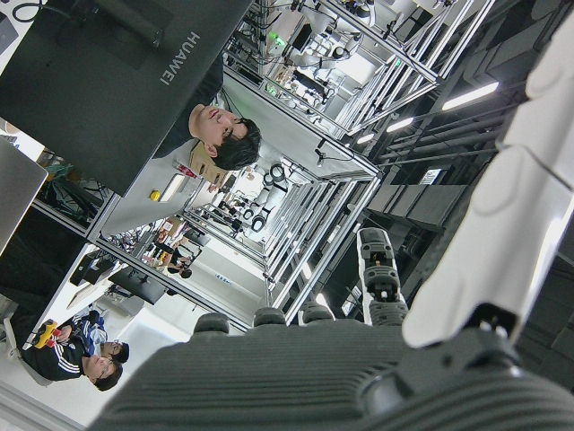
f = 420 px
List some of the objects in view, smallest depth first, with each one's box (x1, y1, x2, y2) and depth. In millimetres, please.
- black computer monitor: [0, 0, 251, 196], 748 mm
- silver laptop: [0, 136, 48, 255], 883 mm

